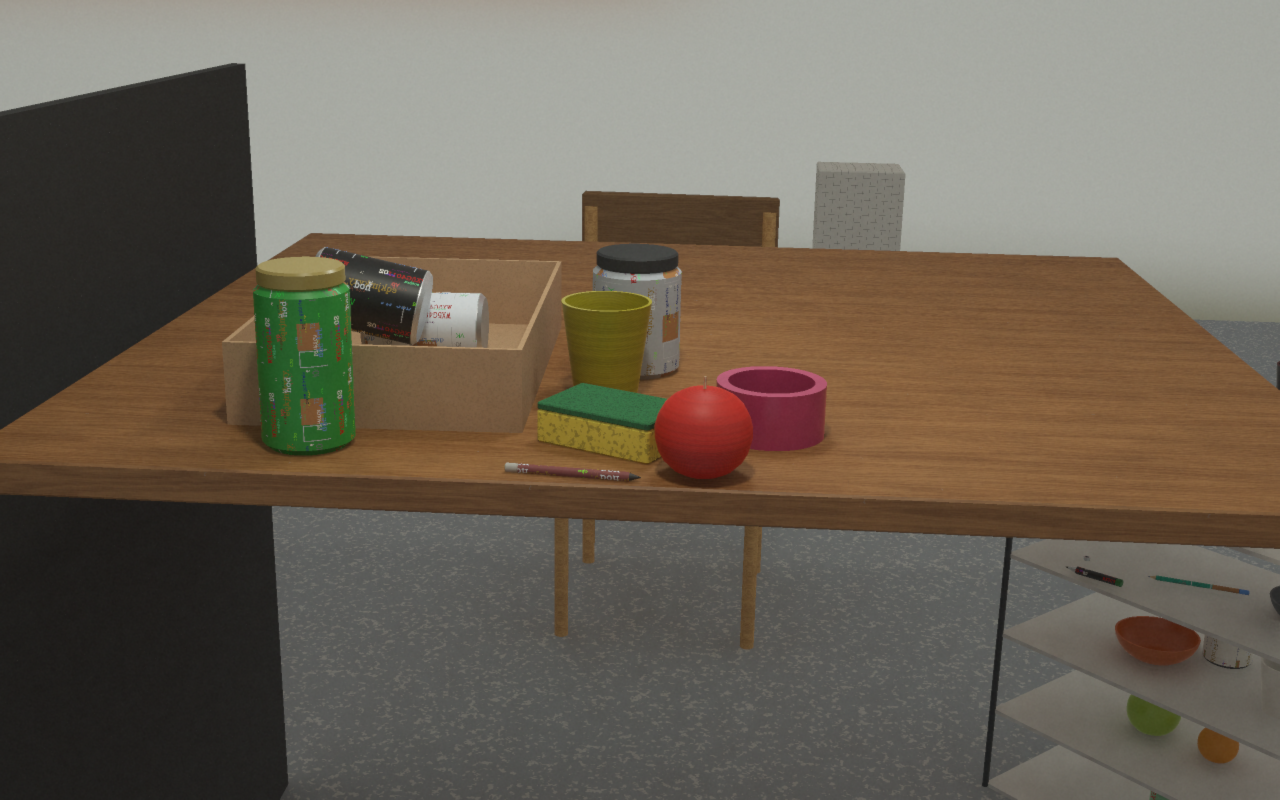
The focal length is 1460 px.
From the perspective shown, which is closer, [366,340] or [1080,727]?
[366,340]

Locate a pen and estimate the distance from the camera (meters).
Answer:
[570, 472], 1.170 meters

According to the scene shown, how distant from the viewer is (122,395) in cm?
136.4

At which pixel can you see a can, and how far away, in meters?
(385, 296), 1.388 meters

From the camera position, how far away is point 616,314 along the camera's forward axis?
52.11 inches

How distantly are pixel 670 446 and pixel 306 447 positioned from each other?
0.995ft

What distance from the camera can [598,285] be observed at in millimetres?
1432

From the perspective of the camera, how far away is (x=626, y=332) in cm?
133.5

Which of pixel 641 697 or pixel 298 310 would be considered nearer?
pixel 298 310

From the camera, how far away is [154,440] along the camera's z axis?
1242 millimetres

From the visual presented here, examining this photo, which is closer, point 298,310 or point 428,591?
point 298,310

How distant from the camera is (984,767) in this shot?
2.468m

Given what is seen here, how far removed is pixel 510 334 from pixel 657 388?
0.804 feet

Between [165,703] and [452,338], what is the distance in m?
0.754

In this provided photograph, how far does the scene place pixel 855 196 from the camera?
164.86 inches

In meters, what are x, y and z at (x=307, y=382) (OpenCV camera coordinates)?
(-0.270, -0.014, 1.188)

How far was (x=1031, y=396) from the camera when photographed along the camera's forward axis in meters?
1.413

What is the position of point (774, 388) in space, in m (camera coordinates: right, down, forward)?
(0.121, -0.010, 1.316)

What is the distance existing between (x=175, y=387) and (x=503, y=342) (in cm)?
34.5
